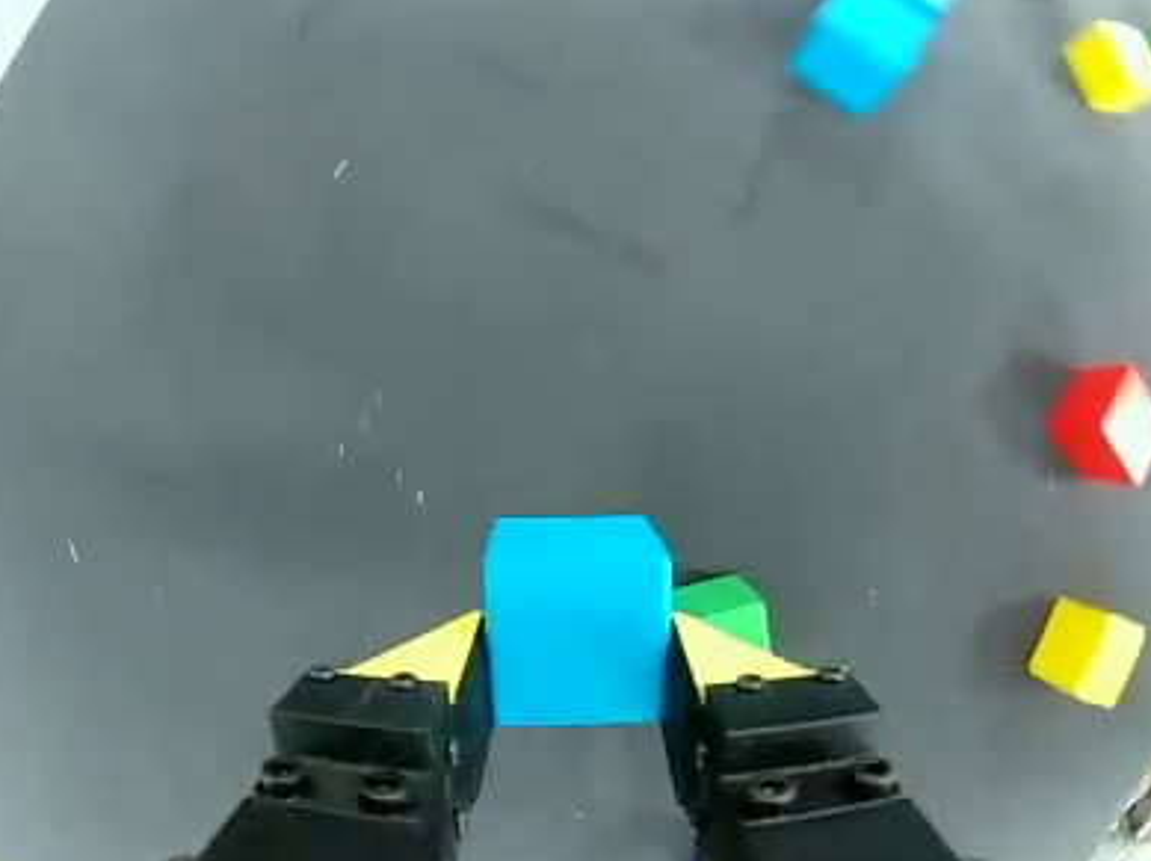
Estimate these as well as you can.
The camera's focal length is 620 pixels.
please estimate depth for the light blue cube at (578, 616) Approx. 3.9 in.
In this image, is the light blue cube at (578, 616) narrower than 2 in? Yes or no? Yes.
